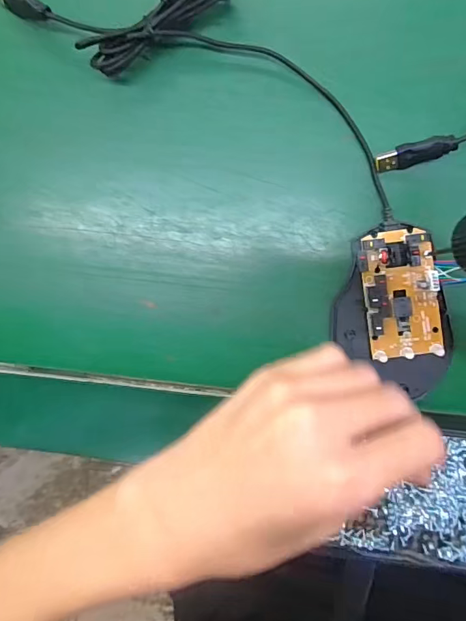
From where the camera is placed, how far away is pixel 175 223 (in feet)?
0.949

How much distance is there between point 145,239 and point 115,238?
0.064 feet

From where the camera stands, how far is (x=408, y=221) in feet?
0.893

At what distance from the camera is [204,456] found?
203mm

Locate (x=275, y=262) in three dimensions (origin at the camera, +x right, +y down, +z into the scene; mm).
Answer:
(28, -32, 284)

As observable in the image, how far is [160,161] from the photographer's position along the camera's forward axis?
0.283m

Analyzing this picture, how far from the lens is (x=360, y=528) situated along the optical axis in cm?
29.1

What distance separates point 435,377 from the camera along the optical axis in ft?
0.932

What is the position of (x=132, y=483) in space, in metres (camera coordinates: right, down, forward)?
(-0.048, 0.082, 0.220)

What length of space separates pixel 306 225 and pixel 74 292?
160mm

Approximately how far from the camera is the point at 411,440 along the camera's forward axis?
0.179 metres

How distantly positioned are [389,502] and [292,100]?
0.861ft

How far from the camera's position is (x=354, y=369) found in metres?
0.213

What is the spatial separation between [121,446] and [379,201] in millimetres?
230

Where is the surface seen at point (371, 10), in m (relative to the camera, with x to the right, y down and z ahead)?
(0.089, -0.194, 0.266)

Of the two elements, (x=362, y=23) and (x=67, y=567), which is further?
(x=362, y=23)

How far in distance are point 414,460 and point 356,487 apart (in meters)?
0.028

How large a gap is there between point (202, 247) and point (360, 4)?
0.187 meters

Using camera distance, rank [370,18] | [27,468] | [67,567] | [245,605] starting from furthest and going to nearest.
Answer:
[27,468], [245,605], [370,18], [67,567]

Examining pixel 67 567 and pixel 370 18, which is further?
pixel 370 18

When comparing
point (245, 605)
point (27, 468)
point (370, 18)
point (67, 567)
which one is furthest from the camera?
point (27, 468)

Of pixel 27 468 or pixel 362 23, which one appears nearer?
pixel 362 23

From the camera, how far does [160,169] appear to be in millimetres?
283
